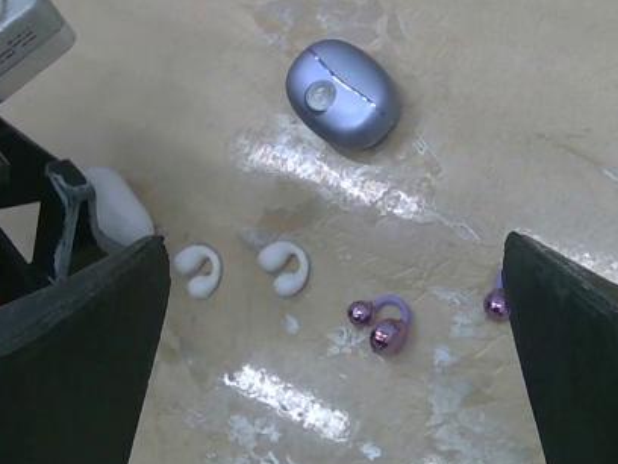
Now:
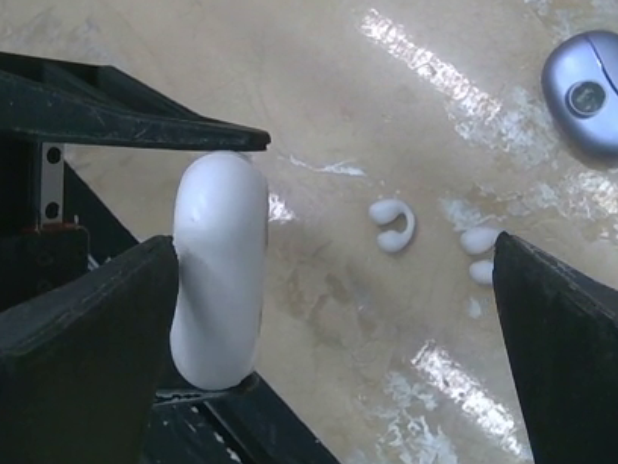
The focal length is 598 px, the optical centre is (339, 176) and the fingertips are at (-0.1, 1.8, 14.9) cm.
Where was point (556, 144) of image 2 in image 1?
[323, 150]
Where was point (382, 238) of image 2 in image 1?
[192, 286]
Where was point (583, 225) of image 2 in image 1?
[364, 211]
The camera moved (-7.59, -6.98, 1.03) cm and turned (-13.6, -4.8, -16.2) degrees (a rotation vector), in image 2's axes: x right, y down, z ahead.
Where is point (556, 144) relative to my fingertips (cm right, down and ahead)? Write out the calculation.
Same point in image 1: (323, 150)
Lens distortion: small
Corrected for the turn = (323, 150) rotated by (13.6, 4.8, 16.2) degrees = (402, 9)
Shift in x = 402 - 556 = -154 px
Pixels from centre = 402 - 339 = 63 px
Depth = (focal length · move right - pixels from centre · move ahead) / shift = (598 · (-7.59) - 63 · 1.03) / (-154) = (-4538.82 - 64.89) / (-154) = -4603.71 / (-154) = 29.9 cm
Right of the camera = (x - centre x) · depth / focal length = (556 - 339) · 29.9 / 598 = 10.8 cm
Down from the camera = (y - centre y) · depth / focal length = (144 - 176) · 29.9 / 598 = -1.6 cm
Offset = (right, down, depth) - fingertips = (10.8, -1.6, 29.9) - (-0.1, 1.8, 14.9) = (10.9, -3.4, 15.0) cm
Between the fingers? no
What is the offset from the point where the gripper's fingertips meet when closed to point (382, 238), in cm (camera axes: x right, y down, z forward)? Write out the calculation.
Same point in image 1: (192, 286)
Lens distortion: small
Corrected for the turn = (192, 286) rotated by (13.6, 4.8, 16.2) degrees = (240, 107)
Shift in x = 240 - 382 = -142 px
Pixels from centre = 240 - 339 = -99 px
Depth = (focal length · move right - pixels from centre · move ahead) / shift = (598 · (-7.59) - (-99) · 1.03) / (-142) = (-4538.82 - (-101.97)) / (-142) = -4436.85 / (-142) = 31.2 cm
Right of the camera = (x - centre x) · depth / focal length = (382 - 339) · 31.2 / 598 = 2.2 cm
Down from the camera = (y - centre y) · depth / focal length = (238 - 176) · 31.2 / 598 = 3.2 cm
Offset = (right, down, depth) - fingertips = (2.2, 3.2, 31.2) - (-0.1, 1.8, 14.9) = (2.3, 1.4, 16.3) cm
Between the fingers? no
